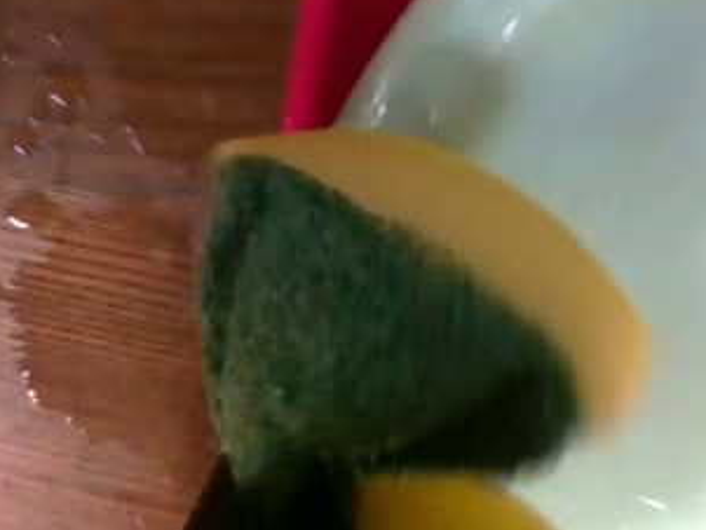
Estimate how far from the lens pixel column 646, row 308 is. 12.2 cm.
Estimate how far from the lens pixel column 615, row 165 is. 11.8 cm.
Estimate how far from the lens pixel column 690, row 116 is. 11.5 cm.
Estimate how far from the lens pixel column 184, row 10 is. 12.7 cm.
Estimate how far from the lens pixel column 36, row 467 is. 15.5 cm.
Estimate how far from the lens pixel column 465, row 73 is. 11.7 cm.
